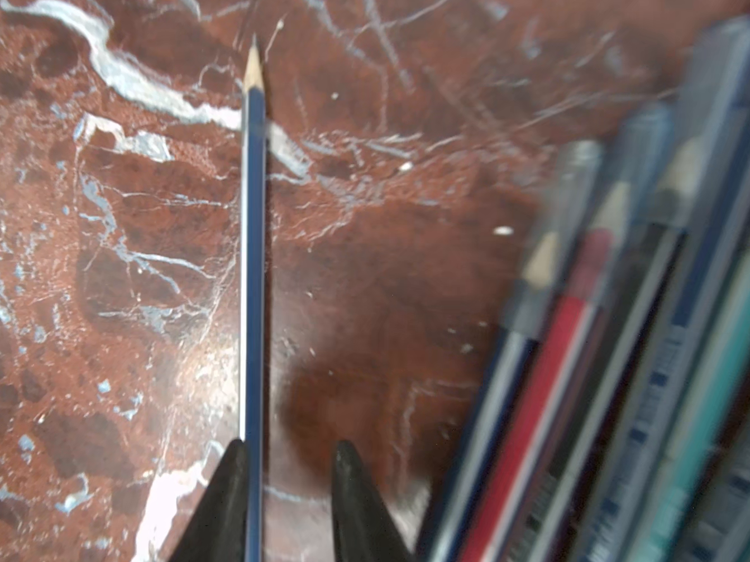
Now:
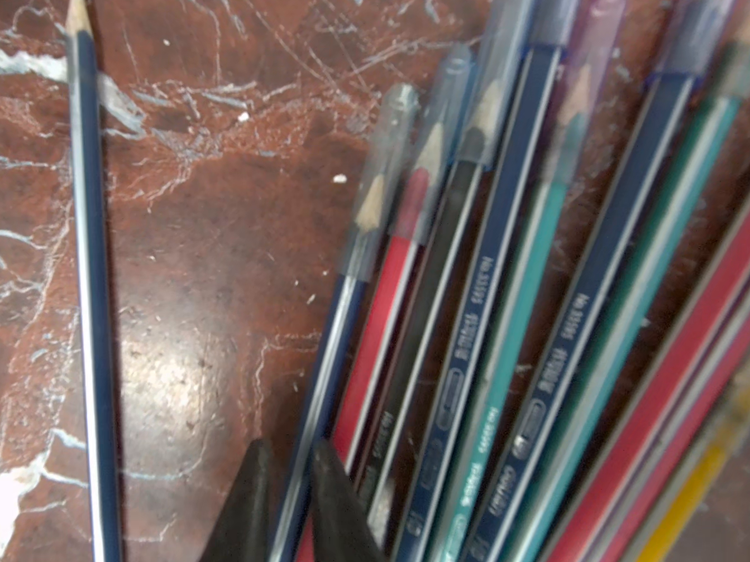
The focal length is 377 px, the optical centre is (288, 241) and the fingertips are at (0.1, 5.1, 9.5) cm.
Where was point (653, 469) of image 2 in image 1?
out of view
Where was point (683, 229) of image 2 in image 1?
out of view
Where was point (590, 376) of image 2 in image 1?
out of view
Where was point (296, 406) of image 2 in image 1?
[447, 454]
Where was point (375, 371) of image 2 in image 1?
[537, 433]
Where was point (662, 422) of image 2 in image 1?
out of view
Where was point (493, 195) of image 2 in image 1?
[690, 260]
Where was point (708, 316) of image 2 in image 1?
out of view
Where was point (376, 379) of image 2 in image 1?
[540, 440]
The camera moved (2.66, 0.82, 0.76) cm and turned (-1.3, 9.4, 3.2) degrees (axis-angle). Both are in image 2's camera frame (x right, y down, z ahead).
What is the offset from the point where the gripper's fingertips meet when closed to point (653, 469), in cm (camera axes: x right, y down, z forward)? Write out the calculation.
Match in image 1: out of view, so can't triangulate
Estimated depth ≈ 9.4 cm
Right of the camera ≈ 9.2 cm
Down from the camera ≈ 5.3 cm
From the fingertips = (right, down, depth) − fingertips = (9.2, 5.3, 9.4) − (0.1, 5.1, 9.5) = (9.1, 0.2, -0.1) cm
Would closing now pinch that exact spot? no
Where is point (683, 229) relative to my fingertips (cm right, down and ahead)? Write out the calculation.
Match in image 1: out of view, so can't triangulate
Estimated depth ≈ 9.9 cm
Right of the camera = (x − centre x) × depth / focal length = (683 − 288) × 9.9 / 377 = 10.4 cm
Down from the camera = (y − centre y) × depth / focal length = (229 − 241) × 9.9 / 377 = -0.3 cm
From the fingertips = (right, down, depth) − fingertips = (10.4, -0.3, 9.9) − (0.1, 5.1, 9.5) = (10.3, -5.4, 0.4) cm
Would closing now pinch that exact spot? no
